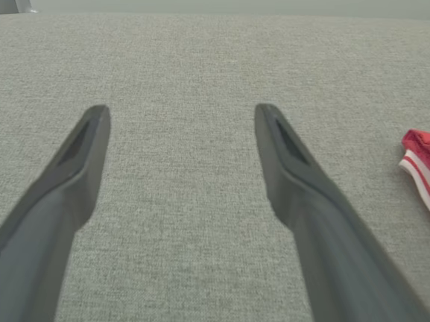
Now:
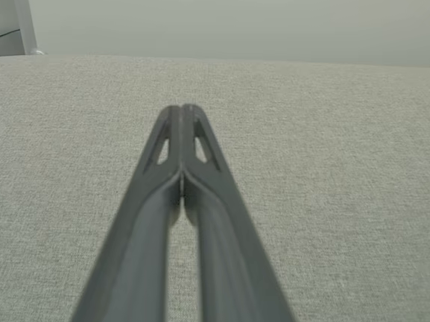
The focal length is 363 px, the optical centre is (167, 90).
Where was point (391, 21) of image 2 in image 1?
out of view
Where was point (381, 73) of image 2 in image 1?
[419, 28]
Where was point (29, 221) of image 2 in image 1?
[1, 211]
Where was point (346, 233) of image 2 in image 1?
[391, 226]
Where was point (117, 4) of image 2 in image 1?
out of view
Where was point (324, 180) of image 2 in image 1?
[361, 158]
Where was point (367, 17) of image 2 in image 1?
out of view
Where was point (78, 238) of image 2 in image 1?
hidden
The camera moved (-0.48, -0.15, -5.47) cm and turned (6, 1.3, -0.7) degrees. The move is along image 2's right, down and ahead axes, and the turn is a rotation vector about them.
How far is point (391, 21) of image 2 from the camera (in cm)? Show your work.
Same point in image 1: out of view, so can't triangulate
Depth ≈ 65.5 cm
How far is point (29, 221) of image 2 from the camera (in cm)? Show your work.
Same point in image 1: (1, 211)
Lens distortion: small
Corrected for the turn = (1, 211) rotated by (-6, -1.3, 0.7) degrees = (-18, 254)
Shift in x = -18 - 29 = -47 px
Pixels from centre = -18 - 167 = -185 px
Depth = (focal length × move right - pixels from centre × move ahead) / shift = (363 × (-0.48) - (-185) × (-5.47)) / (-47) = (-174.24 - 1011.95) / (-47) = -1186.19 / (-47) = 25.2 cm
